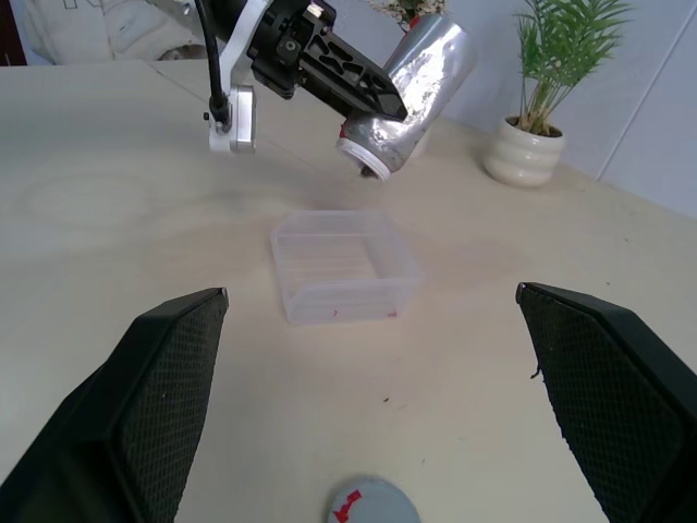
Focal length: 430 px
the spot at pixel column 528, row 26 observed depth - 58.1 cm.
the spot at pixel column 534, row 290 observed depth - 9.8 cm.
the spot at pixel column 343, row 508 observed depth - 21.7 cm.
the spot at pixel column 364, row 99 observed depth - 30.2 cm.
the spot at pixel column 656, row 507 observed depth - 6.2 cm.
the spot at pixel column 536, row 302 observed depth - 9.6 cm.
